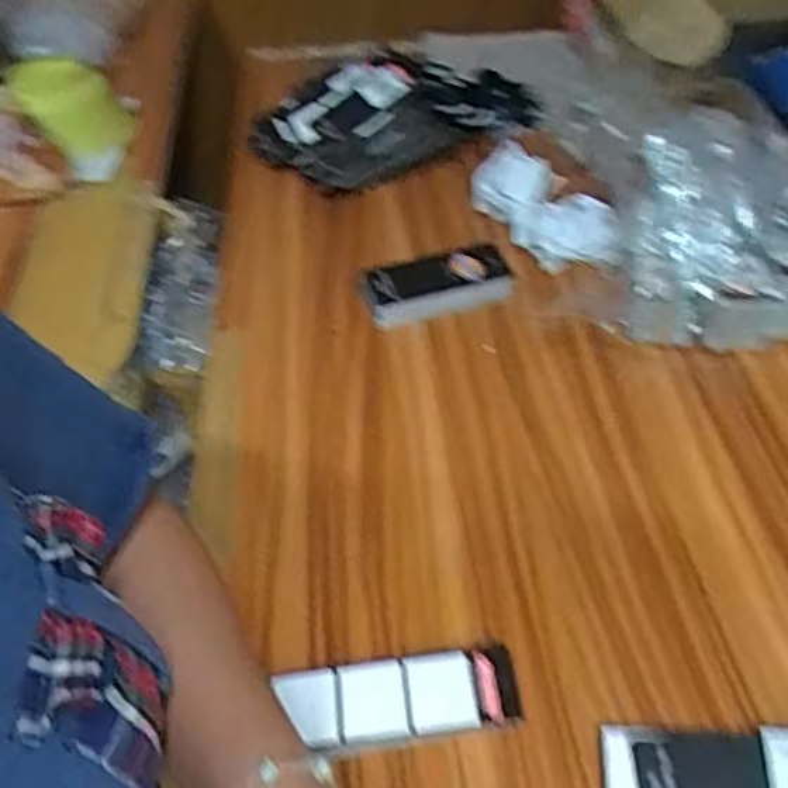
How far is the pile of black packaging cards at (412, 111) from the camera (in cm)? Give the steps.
Edge pixels: (261, 159), (497, 72)
Physical span ≈ 23.7 cm
Span in the image = √((497 − 261)² + (159 − 72)²) = 252 px
Focal length ≈ 780 px
Depth = focal length × physical span / span in the image = 780 × 23.7 / 252 = 73.4 cm
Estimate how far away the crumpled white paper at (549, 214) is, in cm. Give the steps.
Edge pixels: (476, 167), (611, 262)
Physical span ≈ 13.5 cm
Span in the image = √((611 − 476)² + (262 − 167)²) = 165 px
Depth = focal length × physical span / span in the image = 780 × 13.5 / 165 = 63.8 cm
